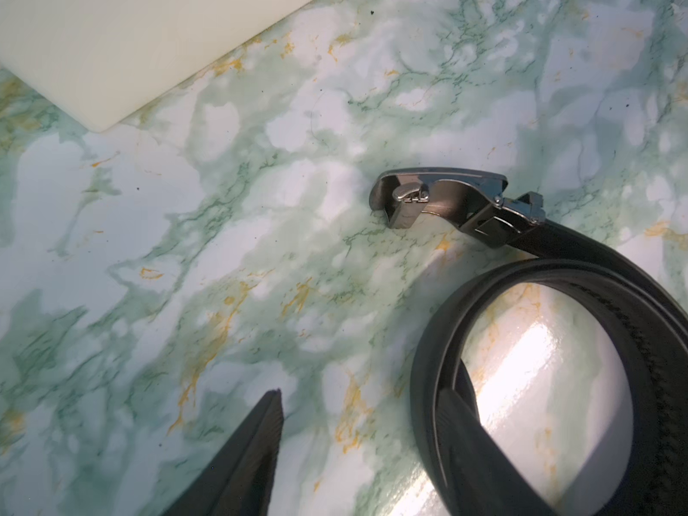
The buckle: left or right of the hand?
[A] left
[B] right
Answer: [B]
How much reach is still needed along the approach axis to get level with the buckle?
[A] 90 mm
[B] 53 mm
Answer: [A]
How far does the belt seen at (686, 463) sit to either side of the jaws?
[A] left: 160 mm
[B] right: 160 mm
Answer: [B]
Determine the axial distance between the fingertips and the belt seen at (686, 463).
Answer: 16 mm
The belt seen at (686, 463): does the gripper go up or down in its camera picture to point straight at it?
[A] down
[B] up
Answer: [A]
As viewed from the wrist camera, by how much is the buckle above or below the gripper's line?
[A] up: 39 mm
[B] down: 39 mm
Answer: [A]
